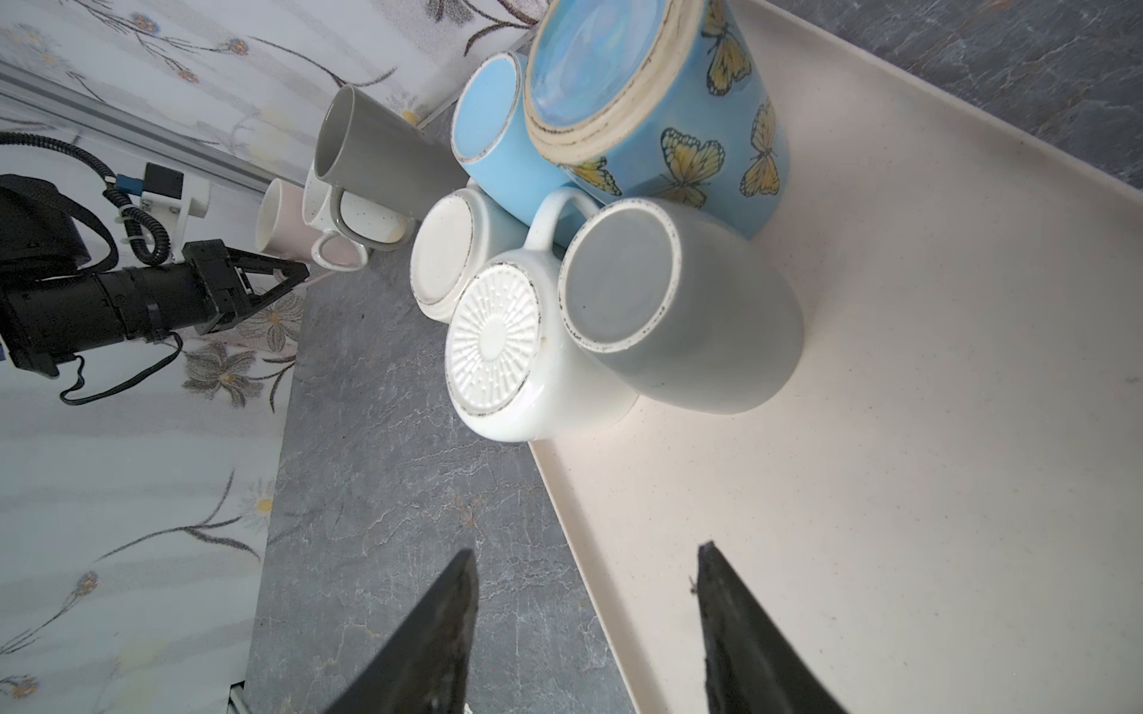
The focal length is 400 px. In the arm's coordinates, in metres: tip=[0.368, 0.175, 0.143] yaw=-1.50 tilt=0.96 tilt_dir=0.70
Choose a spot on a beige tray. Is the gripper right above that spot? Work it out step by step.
Beige tray: pixel (897, 432)
Spot straight below the gripper: (757, 521)
Error right in the image ≈ 0.058 m
Error up in the image ≈ 0.036 m
Image right, in the arm's axes = (cos(yaw), sin(yaw)) = (cos(-1.50), sin(-1.50)) = (0.071, -0.997)
Image up, in the arm's axes = (-sin(yaw), cos(yaw)) = (0.997, 0.071)
Move = error right × image right + error up × image up = 0.058 × (0.071, -0.997) + 0.036 × (0.997, 0.071) = (0.040, -0.055) m
Target = tip + move = (0.368, 0.175) + (0.040, -0.055) = (0.408, 0.120) m
Length of the move = √(0.040² + (-0.055)²) = 0.068 m
Lined up (within 0.02 m)? 0.068 ≥ 0.02, so no
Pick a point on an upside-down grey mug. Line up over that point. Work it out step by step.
Upside-down grey mug: pixel (679, 309)
Spot straight below the gripper: (757, 521)
Error right in the image ≈ 0.015 m (as if seen from straight overhead; perspective puts the point's pixel left of the landing spot)
Error up in the image ≈ 0.066 m
Image right, in the arm's axes = (cos(yaw), sin(yaw)) = (cos(-1.50), sin(-1.50)) = (0.071, -0.997)
Image up, in the arm's axes = (-sin(yaw), cos(yaw)) = (0.997, 0.071)
Move = error right × image right + error up × image up = 0.015 × (0.071, -0.997) + 0.066 × (0.997, 0.071) = (0.067, -0.010) m
Target = tip + move = (0.368, 0.175) + (0.067, -0.010) = (0.435, 0.165) m
Length of the move = √(0.067² + (-0.010)²) = 0.068 m
Lined up already (within 0.02 m)? 0.068 ≥ 0.02, so no
